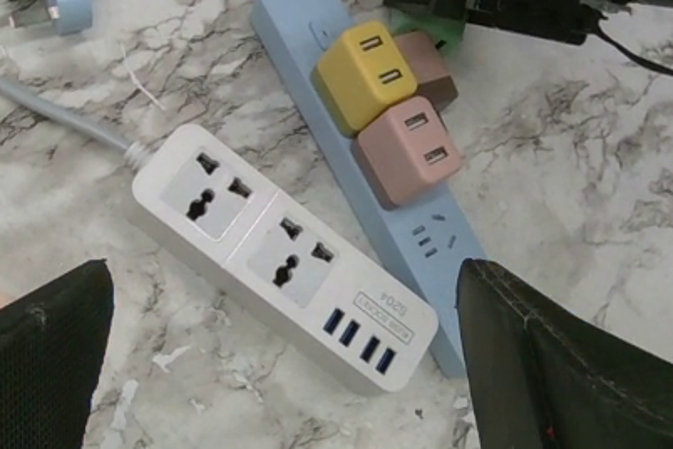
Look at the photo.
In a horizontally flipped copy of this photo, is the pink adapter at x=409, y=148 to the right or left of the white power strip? left
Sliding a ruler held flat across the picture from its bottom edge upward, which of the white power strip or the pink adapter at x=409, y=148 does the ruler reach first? the white power strip
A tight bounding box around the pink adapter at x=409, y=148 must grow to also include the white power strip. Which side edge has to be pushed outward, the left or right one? left
